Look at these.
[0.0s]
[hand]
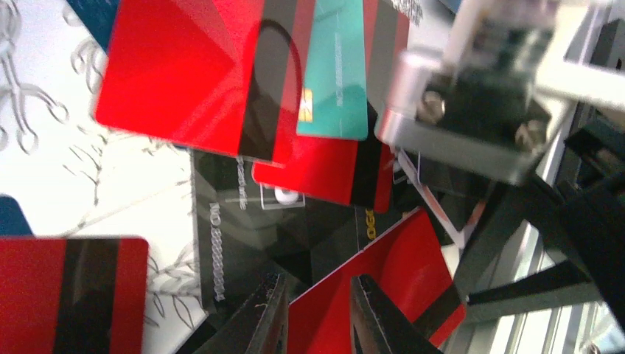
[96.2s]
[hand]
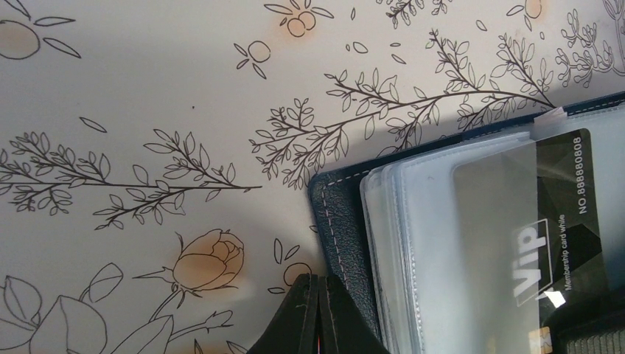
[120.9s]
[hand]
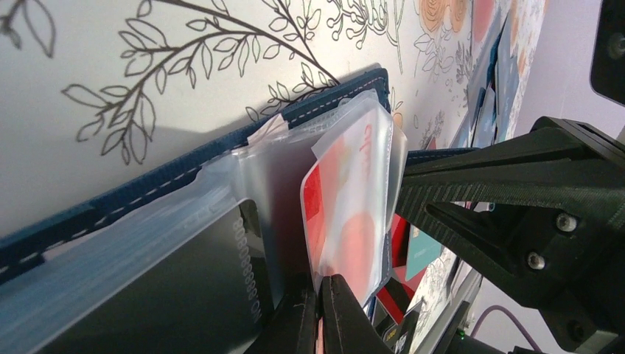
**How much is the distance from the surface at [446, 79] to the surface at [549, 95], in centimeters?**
about 54 cm

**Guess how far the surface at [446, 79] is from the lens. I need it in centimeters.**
about 18 cm

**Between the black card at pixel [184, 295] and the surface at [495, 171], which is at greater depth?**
the surface at [495, 171]

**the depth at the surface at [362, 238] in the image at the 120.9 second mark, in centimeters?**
about 12 cm

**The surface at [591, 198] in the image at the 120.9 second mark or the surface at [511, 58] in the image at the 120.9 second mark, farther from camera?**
the surface at [511, 58] in the image at the 120.9 second mark

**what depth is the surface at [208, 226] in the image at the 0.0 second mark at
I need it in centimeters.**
about 9 cm

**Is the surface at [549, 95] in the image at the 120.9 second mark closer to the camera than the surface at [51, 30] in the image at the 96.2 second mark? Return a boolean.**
false

